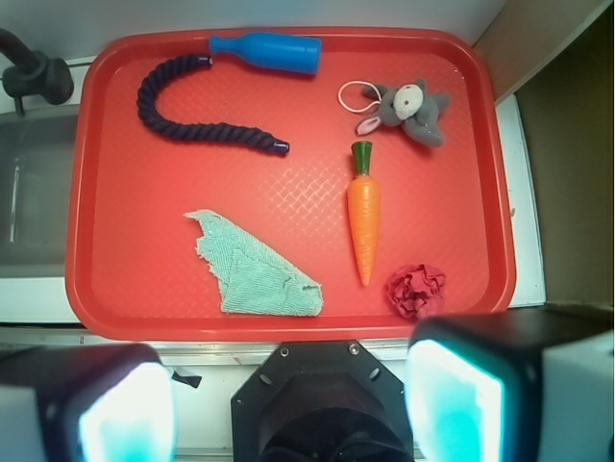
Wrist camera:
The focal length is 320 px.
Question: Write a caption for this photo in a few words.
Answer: Assorted small objects on a red tray

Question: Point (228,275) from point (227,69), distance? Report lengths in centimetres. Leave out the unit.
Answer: 20.4

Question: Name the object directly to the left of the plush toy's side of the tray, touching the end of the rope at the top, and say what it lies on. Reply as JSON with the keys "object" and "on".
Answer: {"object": "blue bottle", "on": "red tray"}

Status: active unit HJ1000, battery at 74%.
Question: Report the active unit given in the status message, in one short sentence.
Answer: The active unit is HJ1000.

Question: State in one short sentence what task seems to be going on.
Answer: A robot gripper seems to be positioned over a tray of assorted objects, perhaps to pick them up.

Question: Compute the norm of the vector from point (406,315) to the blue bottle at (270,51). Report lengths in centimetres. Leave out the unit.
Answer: 27.4

